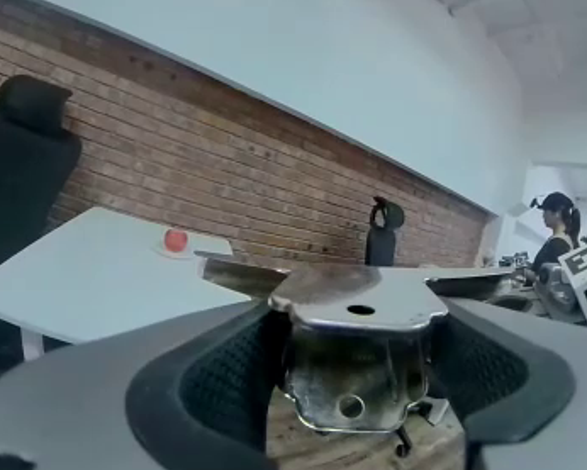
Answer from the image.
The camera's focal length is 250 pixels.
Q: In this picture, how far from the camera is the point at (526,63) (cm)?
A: 159cm
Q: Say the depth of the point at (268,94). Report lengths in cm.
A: 104cm
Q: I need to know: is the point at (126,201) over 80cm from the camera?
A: yes
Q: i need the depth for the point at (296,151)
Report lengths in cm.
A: 131cm
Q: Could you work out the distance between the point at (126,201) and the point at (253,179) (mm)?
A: 587mm
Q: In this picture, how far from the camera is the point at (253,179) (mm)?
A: 1270mm
